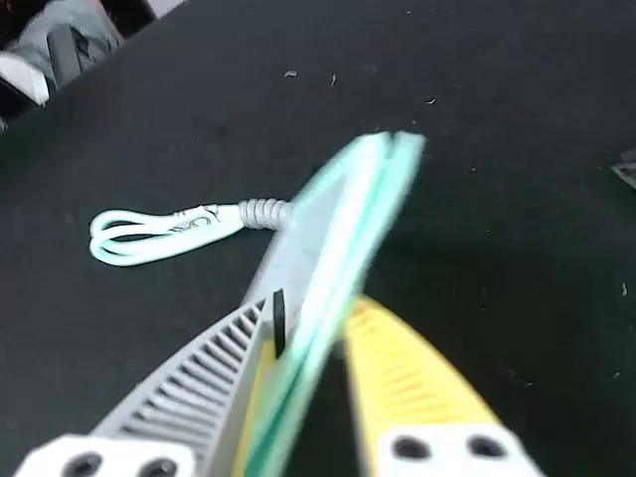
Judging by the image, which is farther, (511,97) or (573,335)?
(511,97)

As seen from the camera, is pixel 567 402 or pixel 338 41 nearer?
pixel 567 402

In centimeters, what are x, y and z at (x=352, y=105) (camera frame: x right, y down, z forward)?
(3.1, -8.6, 30.8)

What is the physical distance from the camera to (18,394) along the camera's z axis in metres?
0.26

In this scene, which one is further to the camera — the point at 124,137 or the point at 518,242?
the point at 124,137

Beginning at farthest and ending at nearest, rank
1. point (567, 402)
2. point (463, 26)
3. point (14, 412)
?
point (463, 26) > point (14, 412) > point (567, 402)

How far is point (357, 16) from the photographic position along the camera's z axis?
35.3cm

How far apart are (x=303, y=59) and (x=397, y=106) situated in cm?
9.1

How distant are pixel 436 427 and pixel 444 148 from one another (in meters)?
0.22

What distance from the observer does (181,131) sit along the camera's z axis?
33.5cm

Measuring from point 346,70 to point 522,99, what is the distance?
4.72 inches

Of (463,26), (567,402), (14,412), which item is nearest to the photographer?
(567,402)

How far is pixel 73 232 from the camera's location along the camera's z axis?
31.0 centimetres

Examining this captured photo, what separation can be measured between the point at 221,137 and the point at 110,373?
16.9cm

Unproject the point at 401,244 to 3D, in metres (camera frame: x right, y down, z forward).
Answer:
(0.052, 0.007, 0.249)

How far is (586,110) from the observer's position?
26.5 centimetres

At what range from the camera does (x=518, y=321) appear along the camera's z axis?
215 mm

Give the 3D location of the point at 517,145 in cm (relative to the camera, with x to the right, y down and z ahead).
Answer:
(12.2, -5.0, 26.4)

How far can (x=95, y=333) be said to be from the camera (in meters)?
0.27

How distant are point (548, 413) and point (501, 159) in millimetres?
138

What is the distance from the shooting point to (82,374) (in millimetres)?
253

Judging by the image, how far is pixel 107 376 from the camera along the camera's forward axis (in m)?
0.25

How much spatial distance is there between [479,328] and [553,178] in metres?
0.10
